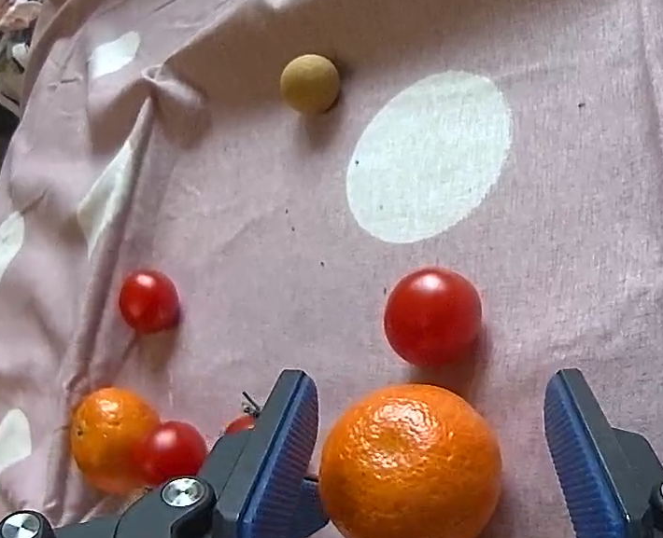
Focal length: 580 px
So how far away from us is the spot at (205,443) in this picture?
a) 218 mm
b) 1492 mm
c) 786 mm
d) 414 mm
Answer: a) 218 mm
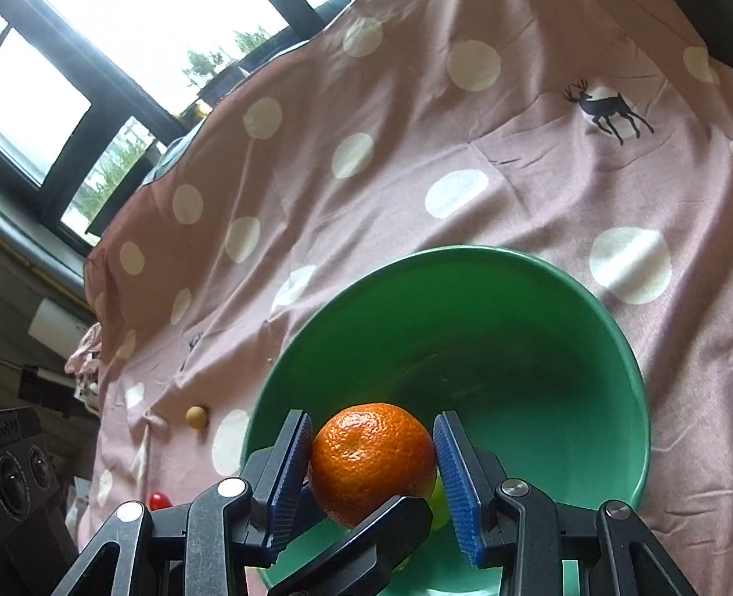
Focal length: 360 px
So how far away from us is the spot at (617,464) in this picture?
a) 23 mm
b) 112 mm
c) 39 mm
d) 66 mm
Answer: b) 112 mm
